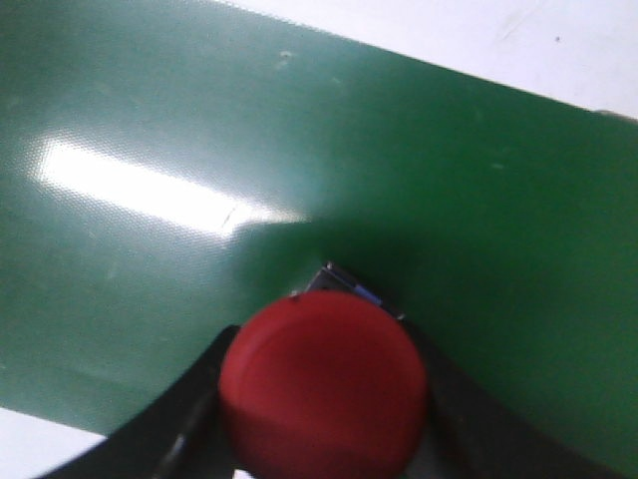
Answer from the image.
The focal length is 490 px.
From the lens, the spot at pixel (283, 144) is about 165 mm away.
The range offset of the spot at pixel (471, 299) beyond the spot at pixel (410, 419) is 83 mm.
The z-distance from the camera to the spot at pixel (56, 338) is 161 mm.
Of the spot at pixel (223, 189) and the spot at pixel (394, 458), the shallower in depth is the spot at pixel (394, 458).
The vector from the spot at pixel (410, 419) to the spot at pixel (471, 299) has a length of 91 mm.
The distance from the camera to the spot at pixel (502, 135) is 168 mm.
